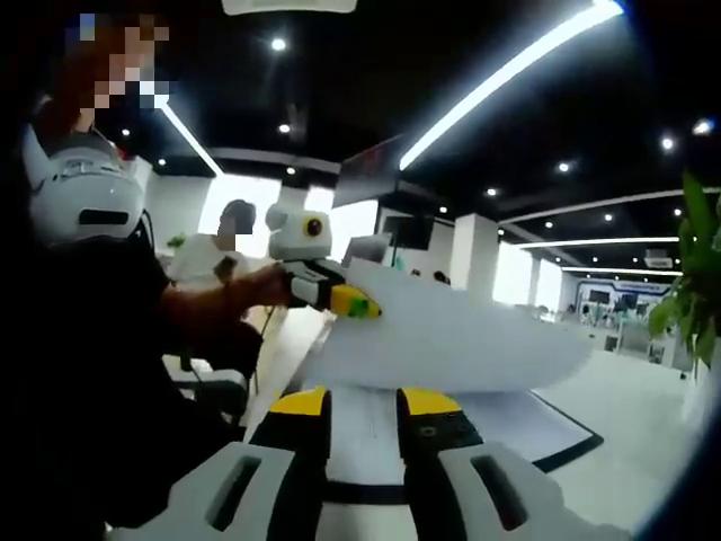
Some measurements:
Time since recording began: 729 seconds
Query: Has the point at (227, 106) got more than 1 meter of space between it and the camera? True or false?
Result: true
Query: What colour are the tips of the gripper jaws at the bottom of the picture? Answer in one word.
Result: Yellow
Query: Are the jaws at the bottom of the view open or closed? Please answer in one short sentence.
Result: The gripper is open.
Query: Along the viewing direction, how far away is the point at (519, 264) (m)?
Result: approx. 4.84 meters
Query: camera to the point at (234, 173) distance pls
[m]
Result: approx. 4.22 meters
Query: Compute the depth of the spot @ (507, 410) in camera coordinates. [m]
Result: approx. 0.21 meters
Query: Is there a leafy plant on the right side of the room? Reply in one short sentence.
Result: Yes, there is a green leafy plant on the right.
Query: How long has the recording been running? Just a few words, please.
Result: 729 seconds
